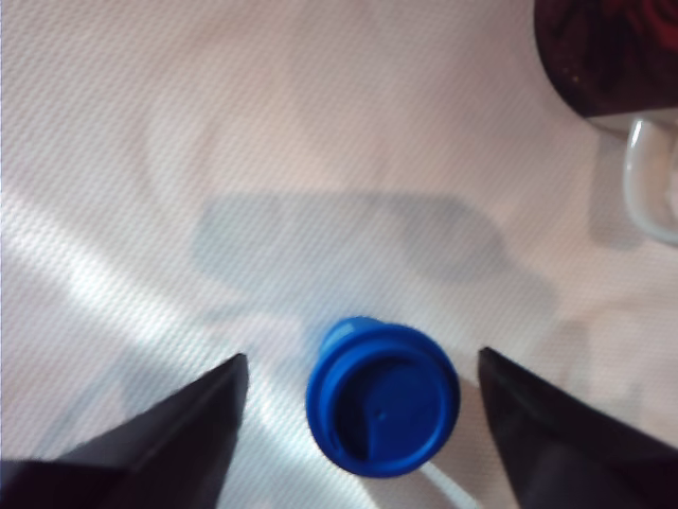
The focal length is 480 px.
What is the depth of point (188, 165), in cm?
13.7
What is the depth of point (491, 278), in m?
0.157
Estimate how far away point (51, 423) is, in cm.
14.1
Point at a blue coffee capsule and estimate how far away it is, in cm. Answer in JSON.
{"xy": [381, 398], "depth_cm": 10.2}
